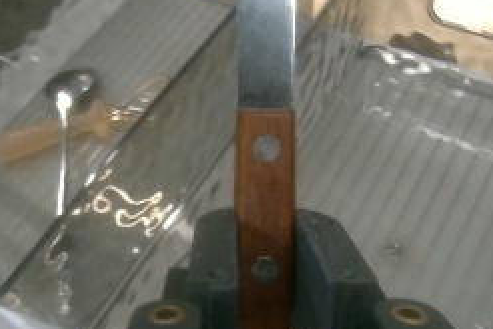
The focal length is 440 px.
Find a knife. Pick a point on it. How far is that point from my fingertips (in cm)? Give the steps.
Where the fingertips would meet: at (260, 240), depth ≈ 11.2 cm
Knife: at (263, 185), depth ≈ 8.5 cm
Ahead = object depth - fingertip depth = 8.5 - 11.2 = -2.7 cm
Right of the fingertips ≈ -0.1 cm
Down from the fingertips ≈ -1.2 cm
Distance = √(ahead² + right² + down²) = √((-2.7)² + (-0.1)² + (-1.2)²) = 3.0 cm
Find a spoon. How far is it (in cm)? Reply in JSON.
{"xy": [65, 125], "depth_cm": 28.2}
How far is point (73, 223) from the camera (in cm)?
18.4
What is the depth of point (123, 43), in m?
0.326
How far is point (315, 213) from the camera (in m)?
0.093
